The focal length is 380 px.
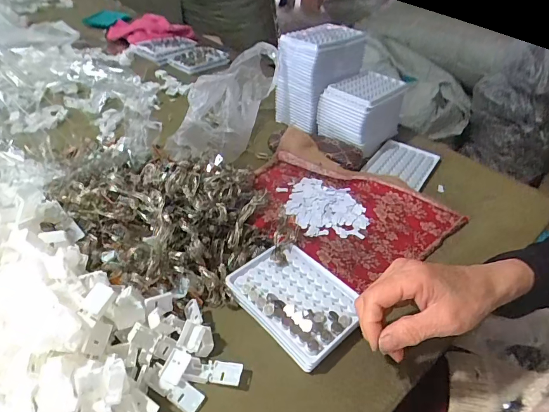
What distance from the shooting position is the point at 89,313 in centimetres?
31.5

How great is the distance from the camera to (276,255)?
43.5 centimetres

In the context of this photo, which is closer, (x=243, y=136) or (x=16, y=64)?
(x=243, y=136)

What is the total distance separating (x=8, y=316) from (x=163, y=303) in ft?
0.412

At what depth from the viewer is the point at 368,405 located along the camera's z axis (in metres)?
0.339

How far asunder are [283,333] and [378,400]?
10.5cm

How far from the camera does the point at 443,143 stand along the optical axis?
5.699ft

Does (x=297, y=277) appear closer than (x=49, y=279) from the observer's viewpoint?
No

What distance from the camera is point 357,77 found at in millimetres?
682

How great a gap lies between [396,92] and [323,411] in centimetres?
52.2

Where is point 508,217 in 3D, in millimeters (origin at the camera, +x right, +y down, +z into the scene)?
(344, 17, 554)

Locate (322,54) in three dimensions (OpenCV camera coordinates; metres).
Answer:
(0.079, -0.248, 0.618)

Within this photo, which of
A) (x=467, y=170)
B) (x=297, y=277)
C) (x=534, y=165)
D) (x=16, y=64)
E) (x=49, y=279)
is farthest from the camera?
(x=534, y=165)

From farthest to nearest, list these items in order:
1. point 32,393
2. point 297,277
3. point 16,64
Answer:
point 16,64
point 297,277
point 32,393

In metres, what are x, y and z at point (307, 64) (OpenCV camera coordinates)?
(0.055, -0.231, 0.619)

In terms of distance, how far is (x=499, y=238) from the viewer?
521 mm

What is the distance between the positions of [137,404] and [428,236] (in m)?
0.385

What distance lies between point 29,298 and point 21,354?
0.044 meters

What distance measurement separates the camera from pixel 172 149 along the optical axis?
61.3 cm

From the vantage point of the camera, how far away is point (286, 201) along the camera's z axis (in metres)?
0.543

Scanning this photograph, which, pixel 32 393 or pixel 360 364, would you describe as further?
pixel 360 364

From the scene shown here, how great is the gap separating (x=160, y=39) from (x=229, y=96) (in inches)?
24.49

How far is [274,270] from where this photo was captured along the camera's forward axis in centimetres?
42.4
